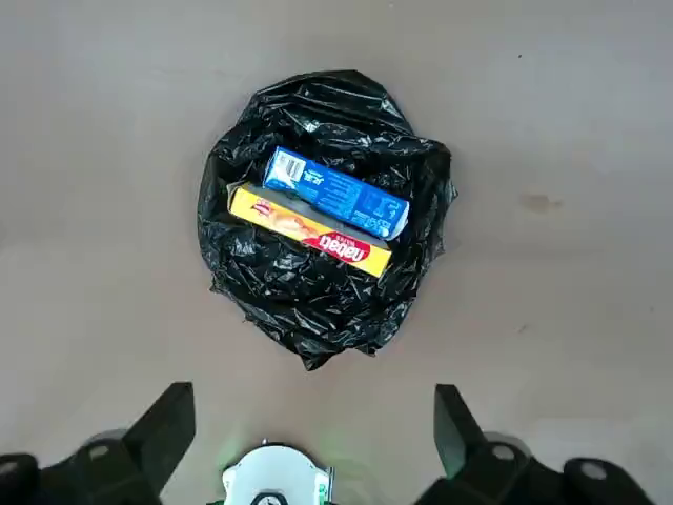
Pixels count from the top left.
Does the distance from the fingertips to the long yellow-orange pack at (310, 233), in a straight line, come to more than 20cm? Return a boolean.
True
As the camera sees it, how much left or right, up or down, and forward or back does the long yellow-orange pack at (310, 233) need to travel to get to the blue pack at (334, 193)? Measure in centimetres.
Right 2.8cm, up 5.0cm and forward 1.9cm.
